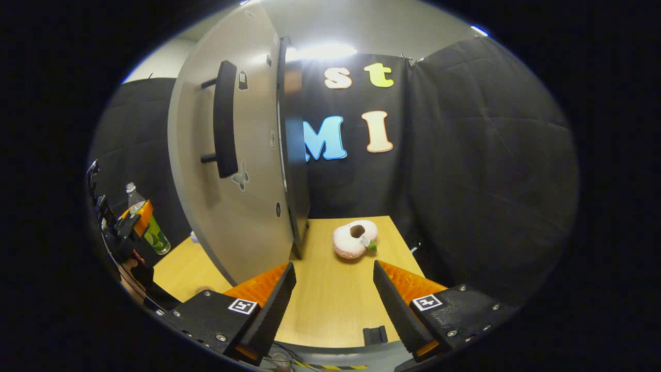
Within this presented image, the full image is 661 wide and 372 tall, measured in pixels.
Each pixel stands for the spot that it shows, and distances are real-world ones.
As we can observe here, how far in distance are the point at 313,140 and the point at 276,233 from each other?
70.6cm

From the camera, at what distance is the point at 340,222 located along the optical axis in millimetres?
785

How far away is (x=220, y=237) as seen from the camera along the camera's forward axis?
0.154m

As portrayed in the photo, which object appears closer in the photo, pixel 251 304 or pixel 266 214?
pixel 251 304

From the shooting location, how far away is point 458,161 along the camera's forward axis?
587 mm

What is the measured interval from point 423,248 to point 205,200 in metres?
1.055

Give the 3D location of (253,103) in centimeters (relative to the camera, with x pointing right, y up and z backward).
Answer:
(-14.0, 17.8, -23.4)

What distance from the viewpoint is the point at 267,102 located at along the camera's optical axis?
0.979 ft

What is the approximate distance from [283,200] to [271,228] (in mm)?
123

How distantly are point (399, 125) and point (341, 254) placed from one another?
883 mm

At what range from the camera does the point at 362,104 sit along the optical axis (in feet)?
2.921

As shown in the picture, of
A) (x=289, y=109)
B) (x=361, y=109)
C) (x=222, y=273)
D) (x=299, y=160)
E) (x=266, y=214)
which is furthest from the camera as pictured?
(x=361, y=109)

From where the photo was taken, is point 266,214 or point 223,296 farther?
point 266,214

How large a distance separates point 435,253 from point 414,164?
597 millimetres

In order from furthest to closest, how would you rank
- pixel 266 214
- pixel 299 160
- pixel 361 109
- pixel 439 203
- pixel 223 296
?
pixel 361 109 → pixel 439 203 → pixel 299 160 → pixel 266 214 → pixel 223 296

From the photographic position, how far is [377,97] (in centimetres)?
87.7

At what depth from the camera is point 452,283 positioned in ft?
1.756

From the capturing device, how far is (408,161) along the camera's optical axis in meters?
0.917

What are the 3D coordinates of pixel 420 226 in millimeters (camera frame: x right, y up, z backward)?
(535, -249, -870)

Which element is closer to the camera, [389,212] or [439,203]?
[439,203]

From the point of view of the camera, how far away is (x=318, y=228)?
29.63 inches

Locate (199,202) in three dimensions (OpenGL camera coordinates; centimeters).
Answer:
(-13.3, -1.4, -12.7)

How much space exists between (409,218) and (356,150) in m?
0.596
